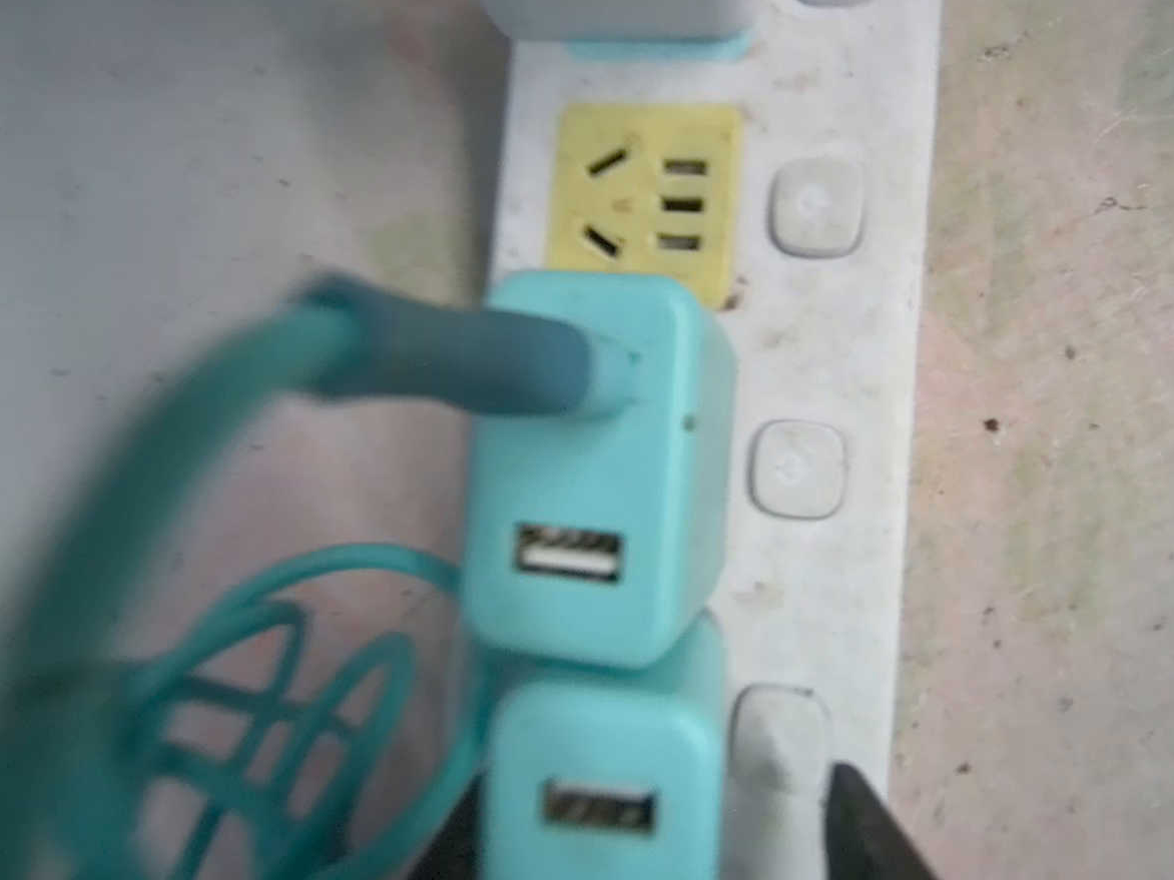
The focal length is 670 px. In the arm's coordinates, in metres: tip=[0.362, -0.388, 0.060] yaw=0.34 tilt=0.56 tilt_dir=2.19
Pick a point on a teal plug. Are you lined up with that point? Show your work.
Teal plug: pixel (598, 862)
Going straight down, the gripper lands at: (667, 776)
Offset right in the image ≈ -0.002 m
Offset up in the image ≈ 0.004 m
Image right, in the arm's axes = (cos(yaw), sin(yaw)) = (cos(0.34), sin(0.34)) = (0.943, 0.333)
Image up, in the arm's axes = (-sin(yaw), cos(yaw)) = (-0.333, 0.943)
Move = offset right × image right + offset up × image up = -0.002 × (0.943, 0.333) + 0.004 × (-0.333, 0.943) = (-0.003, 0.003) m
New position = tip + move = (0.362, -0.388) + (-0.003, 0.003) = (0.359, -0.385) m
Length of the move = √((-0.003)² + 0.003²) = 0.004 m
Lined up (within 0.02 m)? 0.004 < 0.02, so yes
